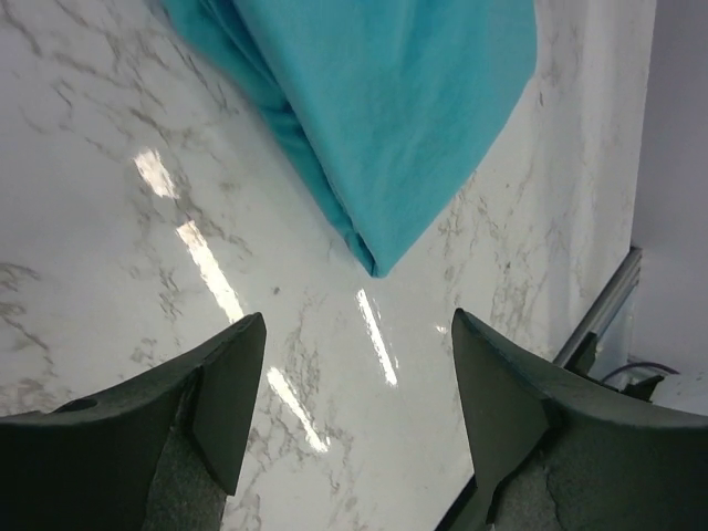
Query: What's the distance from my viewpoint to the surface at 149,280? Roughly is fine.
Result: 7 in.
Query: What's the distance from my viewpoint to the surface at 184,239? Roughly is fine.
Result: 7 in.
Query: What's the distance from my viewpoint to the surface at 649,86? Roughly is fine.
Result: 24 in.
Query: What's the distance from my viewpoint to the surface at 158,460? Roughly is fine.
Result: 3 in.
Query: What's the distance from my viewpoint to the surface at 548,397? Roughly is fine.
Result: 3 in.
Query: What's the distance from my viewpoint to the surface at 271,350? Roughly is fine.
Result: 9 in.
